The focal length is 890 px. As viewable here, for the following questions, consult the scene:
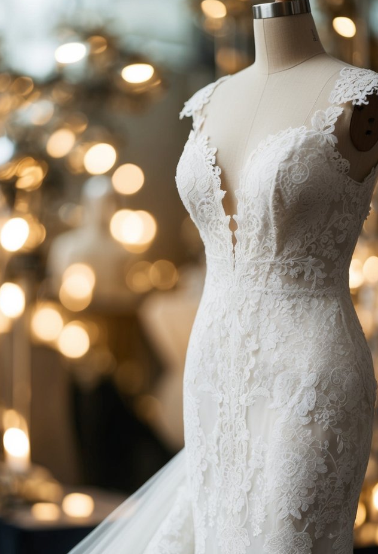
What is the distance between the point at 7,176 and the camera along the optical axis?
413 cm

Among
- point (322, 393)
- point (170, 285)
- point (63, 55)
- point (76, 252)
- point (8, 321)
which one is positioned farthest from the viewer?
point (170, 285)

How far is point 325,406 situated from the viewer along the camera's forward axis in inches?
80.2

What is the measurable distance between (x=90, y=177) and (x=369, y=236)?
4091 millimetres

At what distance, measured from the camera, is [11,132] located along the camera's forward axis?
181 inches

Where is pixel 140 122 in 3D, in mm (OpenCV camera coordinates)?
(-480, -1540, 8914)

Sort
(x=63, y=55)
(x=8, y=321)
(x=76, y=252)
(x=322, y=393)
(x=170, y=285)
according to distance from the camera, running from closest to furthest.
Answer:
(x=322, y=393) < (x=63, y=55) < (x=8, y=321) < (x=76, y=252) < (x=170, y=285)

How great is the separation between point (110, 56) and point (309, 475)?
3.05m

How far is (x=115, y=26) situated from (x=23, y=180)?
4.00 meters

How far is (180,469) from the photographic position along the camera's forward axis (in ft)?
8.18

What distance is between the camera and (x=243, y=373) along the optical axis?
85.2 inches

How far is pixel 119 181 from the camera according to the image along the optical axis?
21.7 ft

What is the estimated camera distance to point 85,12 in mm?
6025

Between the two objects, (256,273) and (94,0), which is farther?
(94,0)

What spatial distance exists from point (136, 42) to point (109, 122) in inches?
31.4

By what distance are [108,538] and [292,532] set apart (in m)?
0.72

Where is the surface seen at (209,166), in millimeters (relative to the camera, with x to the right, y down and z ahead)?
(52, -281, 2280)

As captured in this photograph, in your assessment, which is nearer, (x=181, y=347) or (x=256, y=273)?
(x=256, y=273)

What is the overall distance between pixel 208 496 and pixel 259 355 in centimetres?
40

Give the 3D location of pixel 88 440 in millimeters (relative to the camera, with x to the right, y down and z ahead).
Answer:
(-749, 1211, 6602)

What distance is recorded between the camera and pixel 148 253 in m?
8.36

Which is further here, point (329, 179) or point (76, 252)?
point (76, 252)

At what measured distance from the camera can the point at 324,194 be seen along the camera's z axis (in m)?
2.12
